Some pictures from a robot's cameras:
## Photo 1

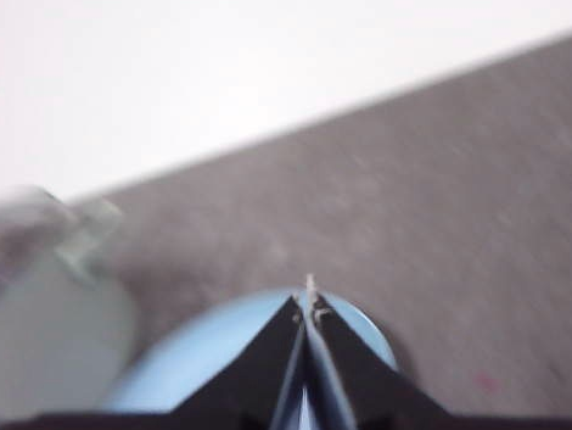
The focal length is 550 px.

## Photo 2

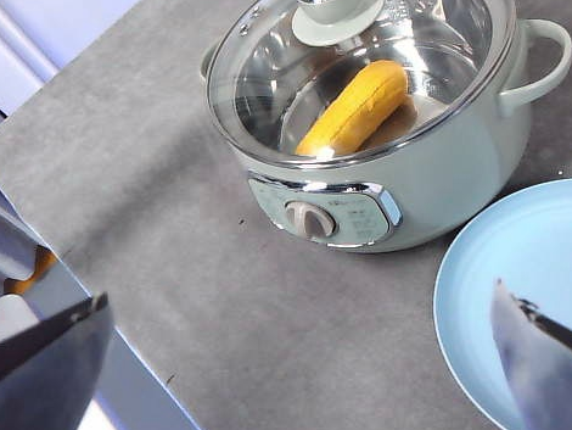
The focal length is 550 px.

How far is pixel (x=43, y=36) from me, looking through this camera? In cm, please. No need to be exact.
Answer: approx. 139cm
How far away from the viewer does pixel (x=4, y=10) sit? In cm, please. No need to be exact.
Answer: approx. 131cm
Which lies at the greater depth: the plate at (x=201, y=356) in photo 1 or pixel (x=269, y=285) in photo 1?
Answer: pixel (x=269, y=285) in photo 1
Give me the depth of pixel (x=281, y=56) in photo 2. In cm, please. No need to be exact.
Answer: approx. 50cm
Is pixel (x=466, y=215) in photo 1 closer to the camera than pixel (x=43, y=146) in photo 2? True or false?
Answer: true
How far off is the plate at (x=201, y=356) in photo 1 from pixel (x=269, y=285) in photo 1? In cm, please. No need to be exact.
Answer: approx. 10cm
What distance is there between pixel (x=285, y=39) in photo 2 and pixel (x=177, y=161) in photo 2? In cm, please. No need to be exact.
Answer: approx. 21cm
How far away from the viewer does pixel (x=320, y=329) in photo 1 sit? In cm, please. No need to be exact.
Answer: approx. 11cm
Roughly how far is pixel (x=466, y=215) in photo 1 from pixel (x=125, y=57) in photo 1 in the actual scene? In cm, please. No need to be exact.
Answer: approx. 55cm
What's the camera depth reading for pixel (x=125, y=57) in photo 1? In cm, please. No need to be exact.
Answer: approx. 79cm
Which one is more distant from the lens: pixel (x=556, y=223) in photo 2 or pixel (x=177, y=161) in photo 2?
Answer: pixel (x=177, y=161) in photo 2
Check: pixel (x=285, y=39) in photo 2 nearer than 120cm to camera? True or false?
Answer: true
